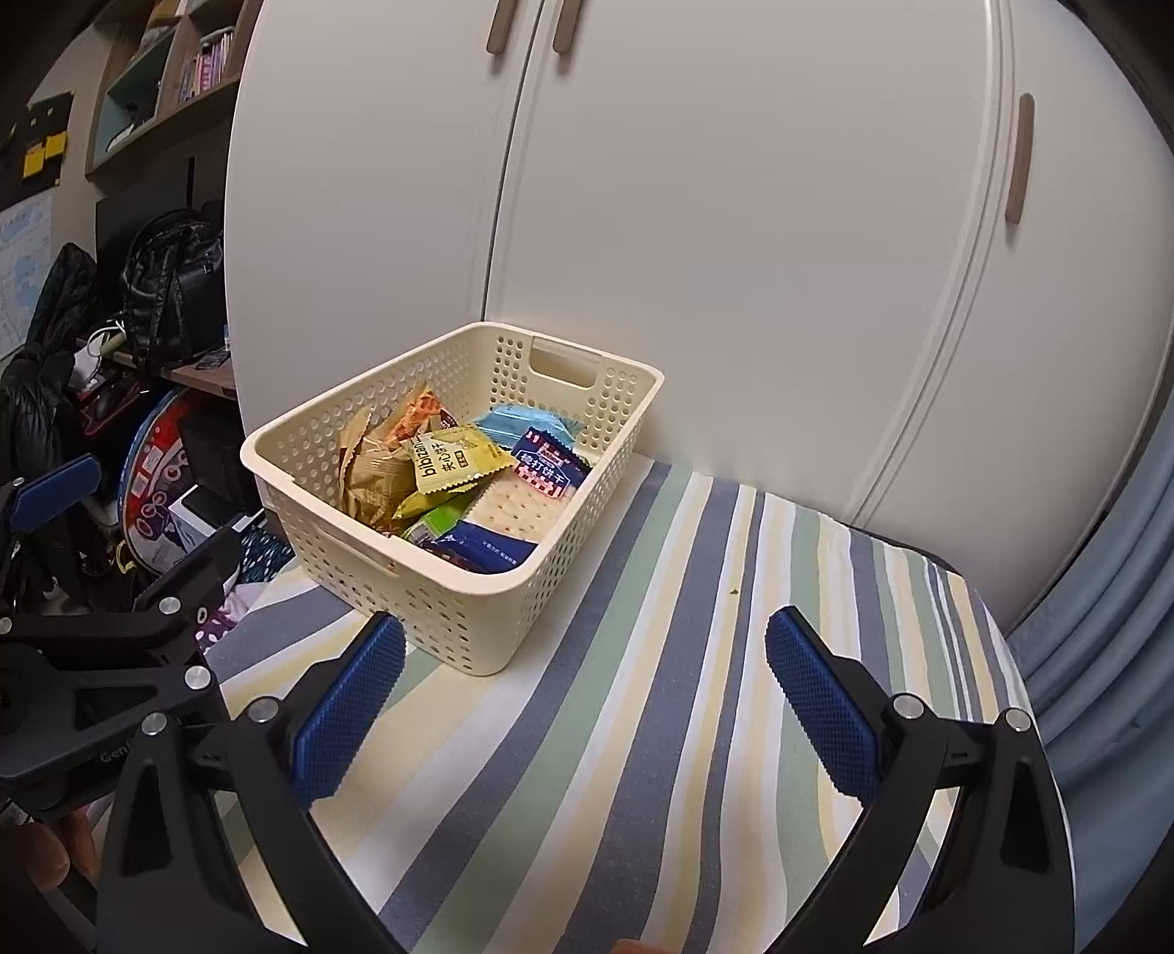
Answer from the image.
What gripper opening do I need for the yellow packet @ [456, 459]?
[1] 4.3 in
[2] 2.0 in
[2] 2.0 in
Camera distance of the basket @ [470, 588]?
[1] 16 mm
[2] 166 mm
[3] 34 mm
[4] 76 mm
[2] 166 mm
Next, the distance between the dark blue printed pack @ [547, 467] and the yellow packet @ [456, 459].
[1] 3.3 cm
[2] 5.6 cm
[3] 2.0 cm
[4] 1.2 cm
[2] 5.6 cm
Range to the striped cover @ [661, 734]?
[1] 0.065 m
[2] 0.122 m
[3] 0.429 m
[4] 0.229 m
[4] 0.229 m
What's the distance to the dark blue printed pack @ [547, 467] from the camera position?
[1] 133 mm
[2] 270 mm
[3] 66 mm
[2] 270 mm
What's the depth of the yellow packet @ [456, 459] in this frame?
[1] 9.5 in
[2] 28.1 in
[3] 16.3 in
[1] 9.5 in
